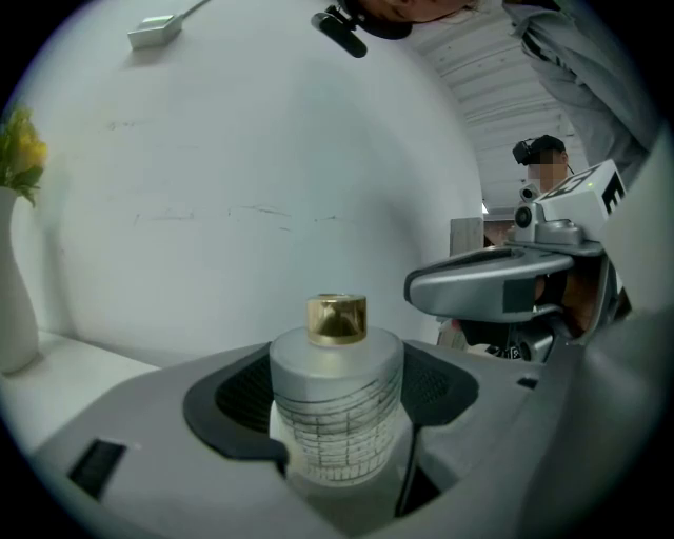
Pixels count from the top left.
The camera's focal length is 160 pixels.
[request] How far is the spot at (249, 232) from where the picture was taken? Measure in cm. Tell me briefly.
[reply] The spot at (249, 232) lies at roughly 19.9 centimeters from the camera.
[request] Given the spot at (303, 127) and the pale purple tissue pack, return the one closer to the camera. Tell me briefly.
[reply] This photo doesn't show any pale purple tissue pack.
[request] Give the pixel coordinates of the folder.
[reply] This photo doesn't show any folder.
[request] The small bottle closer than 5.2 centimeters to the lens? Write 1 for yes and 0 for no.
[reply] 0
